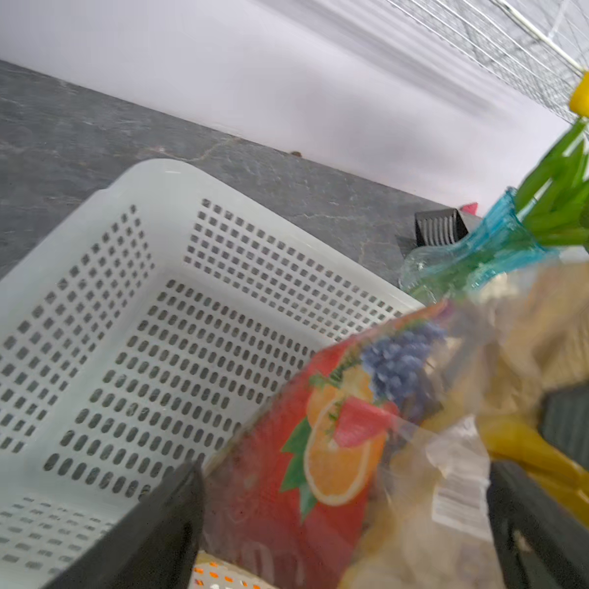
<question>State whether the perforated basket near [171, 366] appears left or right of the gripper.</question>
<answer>Left, that's it.</answer>
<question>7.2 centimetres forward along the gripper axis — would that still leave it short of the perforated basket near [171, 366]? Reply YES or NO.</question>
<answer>YES</answer>
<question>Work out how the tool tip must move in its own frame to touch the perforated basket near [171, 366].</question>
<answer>It's 15.3 centimetres left, 10.4 centimetres down and 17.5 centimetres forward in the gripper's frame.</answer>
